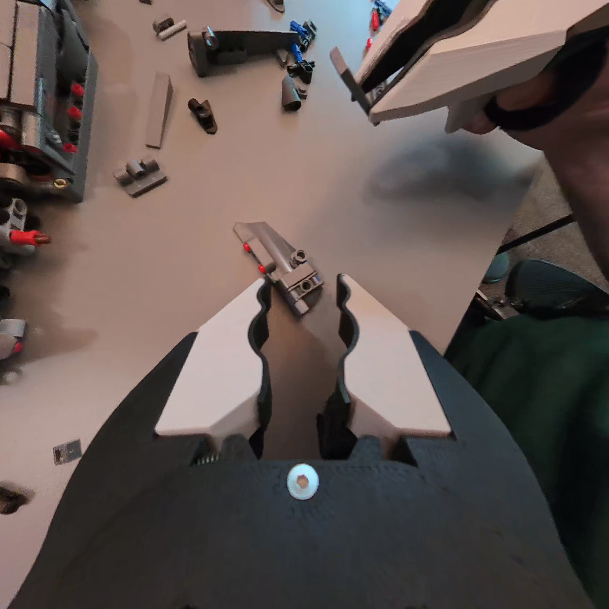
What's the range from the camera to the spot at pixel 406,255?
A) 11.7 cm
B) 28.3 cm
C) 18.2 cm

C) 18.2 cm

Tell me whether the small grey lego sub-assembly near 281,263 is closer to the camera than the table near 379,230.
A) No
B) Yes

B) Yes

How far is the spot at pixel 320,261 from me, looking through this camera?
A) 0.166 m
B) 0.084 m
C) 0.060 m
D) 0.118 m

A) 0.166 m

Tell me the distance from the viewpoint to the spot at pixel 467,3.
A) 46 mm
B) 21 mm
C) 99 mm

C) 99 mm

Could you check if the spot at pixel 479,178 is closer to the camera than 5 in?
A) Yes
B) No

B) No

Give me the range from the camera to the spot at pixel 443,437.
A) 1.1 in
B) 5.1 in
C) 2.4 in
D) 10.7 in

C) 2.4 in

